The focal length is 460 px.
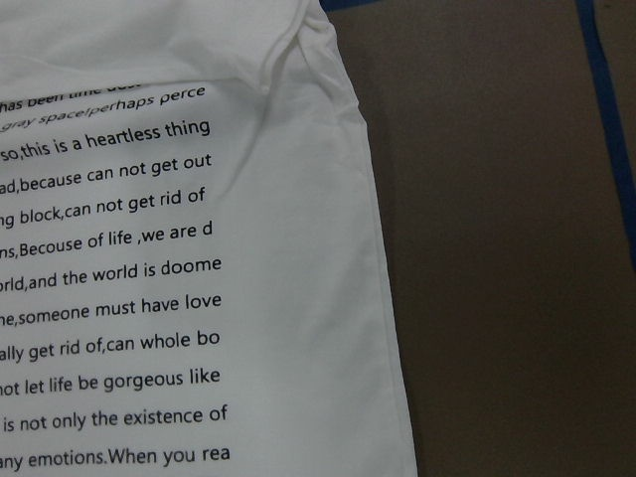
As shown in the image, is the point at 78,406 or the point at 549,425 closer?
the point at 549,425

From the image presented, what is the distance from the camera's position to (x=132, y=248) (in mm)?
294

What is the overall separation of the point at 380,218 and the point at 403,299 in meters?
0.05

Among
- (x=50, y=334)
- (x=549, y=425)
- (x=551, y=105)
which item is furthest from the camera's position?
(x=50, y=334)

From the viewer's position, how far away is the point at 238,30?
0.973 feet

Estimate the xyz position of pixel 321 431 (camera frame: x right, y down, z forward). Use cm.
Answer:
(0.1, 11.0, 26.1)

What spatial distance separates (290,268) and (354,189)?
2.40 inches

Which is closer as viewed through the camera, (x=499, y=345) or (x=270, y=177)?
(x=499, y=345)

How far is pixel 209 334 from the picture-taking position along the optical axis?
0.28m

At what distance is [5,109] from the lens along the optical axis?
0.32 m

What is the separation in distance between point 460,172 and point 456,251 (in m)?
0.05

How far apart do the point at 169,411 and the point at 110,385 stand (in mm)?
42

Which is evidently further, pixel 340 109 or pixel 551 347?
pixel 340 109

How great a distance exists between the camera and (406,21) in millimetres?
287

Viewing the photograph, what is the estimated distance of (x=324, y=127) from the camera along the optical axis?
0.927 ft

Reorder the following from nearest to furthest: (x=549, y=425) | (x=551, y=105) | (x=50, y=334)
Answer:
(x=549, y=425)
(x=551, y=105)
(x=50, y=334)

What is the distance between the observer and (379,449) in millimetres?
254

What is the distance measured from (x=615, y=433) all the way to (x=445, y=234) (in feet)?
0.44

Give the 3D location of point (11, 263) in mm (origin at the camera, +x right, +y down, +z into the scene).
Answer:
(-206, 18, 306)

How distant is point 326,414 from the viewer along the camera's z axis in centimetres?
26.1

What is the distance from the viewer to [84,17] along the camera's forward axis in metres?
0.32

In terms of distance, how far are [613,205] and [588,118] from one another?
5.2 cm

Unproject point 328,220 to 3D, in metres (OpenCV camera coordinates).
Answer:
(0.005, -0.010, 0.275)
